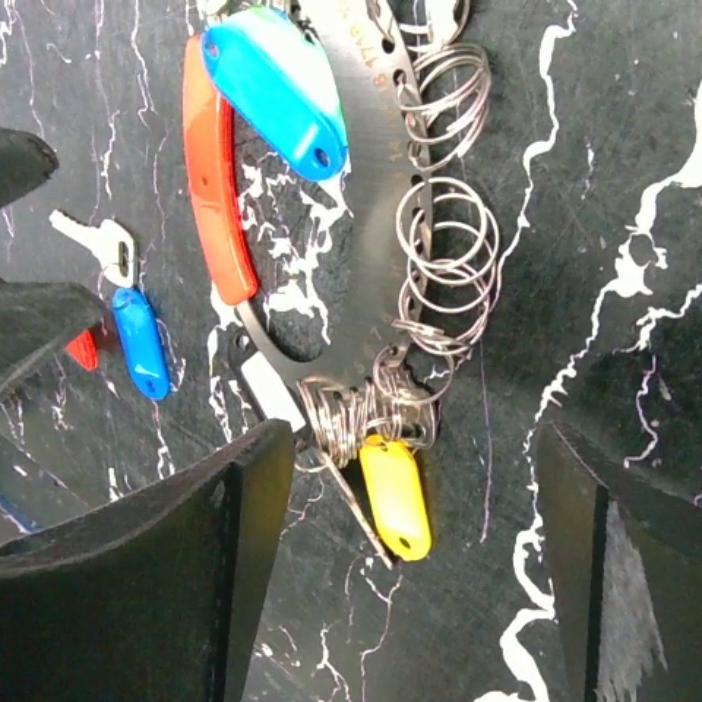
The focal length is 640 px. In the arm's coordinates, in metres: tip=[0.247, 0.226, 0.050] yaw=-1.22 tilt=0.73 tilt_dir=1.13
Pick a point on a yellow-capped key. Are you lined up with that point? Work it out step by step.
Yellow-capped key: at (389, 467)
Spot straight below the gripper: (483, 378)
Error right in the picture ~ -0.030 m
Error up in the picture ~ -0.037 m
Picture right, in the arm's axes = (cos(yaw), sin(yaw)) = (cos(-1.22), sin(-1.22)) = (0.344, -0.939)
Picture up, in the arm's axes = (-sin(yaw), cos(yaw)) = (0.939, 0.344)
Move = error right * picture right + error up * picture up = -0.030 * (0.344, -0.939) + (-0.037) * (0.939, 0.344) = (-0.045, 0.015) m
Target = tip + move = (0.247, 0.226) + (-0.045, 0.015) = (0.202, 0.241) m
Length of the move = sqrt((-0.045)**2 + 0.015**2) = 0.047 m
Lined up (within 0.02 m)? 0.047 >= 0.02, so no
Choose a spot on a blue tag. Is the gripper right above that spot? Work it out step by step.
Blue tag: at (268, 69)
Spot straight below the gripper: (483, 378)
Error right in the picture ~ -0.058 m
Error up in the picture ~ 0.080 m
Picture right, in the arm's axes = (cos(yaw), sin(yaw)) = (cos(-1.22), sin(-1.22)) = (0.344, -0.939)
Picture up, in the arm's axes = (-sin(yaw), cos(yaw)) = (0.939, 0.344)
Move = error right * picture right + error up * picture up = -0.058 * (0.344, -0.939) + 0.080 * (0.939, 0.344) = (0.055, 0.082) m
Target = tip + move = (0.247, 0.226) + (0.055, 0.082) = (0.302, 0.308) m
Length of the move = sqrt(0.055**2 + 0.082**2) = 0.099 m
Lined up (within 0.02 m)? 0.099 >= 0.02, so no
